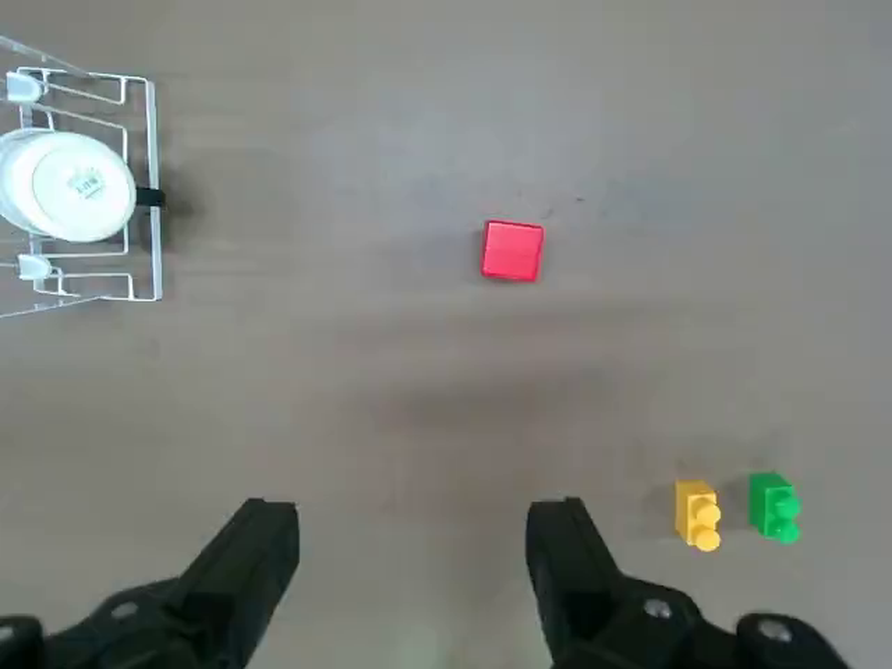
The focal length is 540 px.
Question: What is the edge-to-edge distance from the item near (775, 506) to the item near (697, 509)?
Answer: Around 5 cm.

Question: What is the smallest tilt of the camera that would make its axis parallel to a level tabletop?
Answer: Around 79 deg.

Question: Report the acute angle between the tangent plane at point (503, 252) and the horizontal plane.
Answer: Around 15 deg.

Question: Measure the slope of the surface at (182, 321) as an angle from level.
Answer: Around 0 deg.

